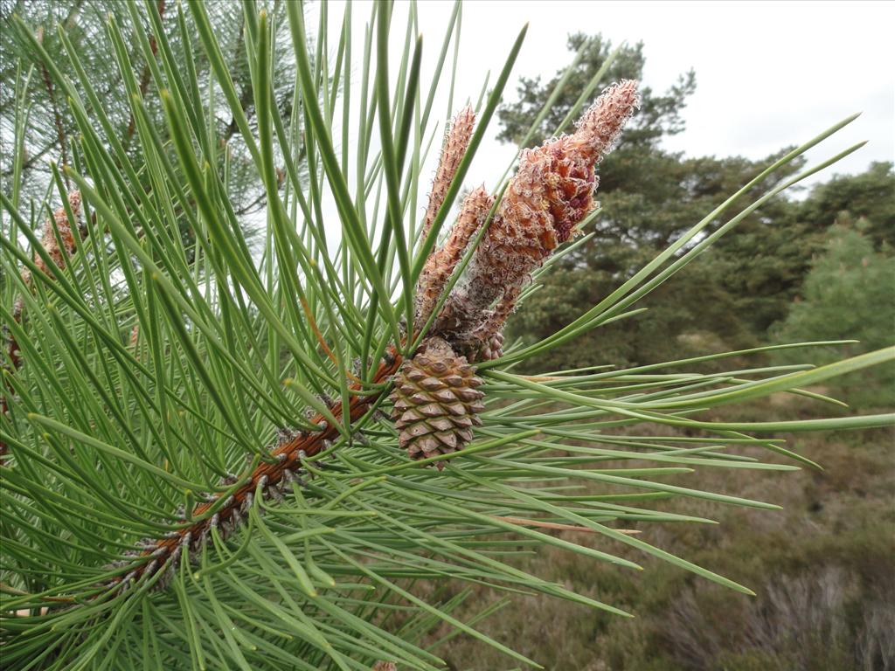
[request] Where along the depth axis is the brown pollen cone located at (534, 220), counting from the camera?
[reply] Approximately 13.4cm
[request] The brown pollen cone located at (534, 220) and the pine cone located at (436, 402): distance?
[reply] Approximately 4.7cm
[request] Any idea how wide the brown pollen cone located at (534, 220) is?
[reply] Approximately 1.7cm
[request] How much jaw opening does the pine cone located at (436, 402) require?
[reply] Approximately 2.2cm
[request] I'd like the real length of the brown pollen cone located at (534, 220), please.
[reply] Approximately 7.0cm
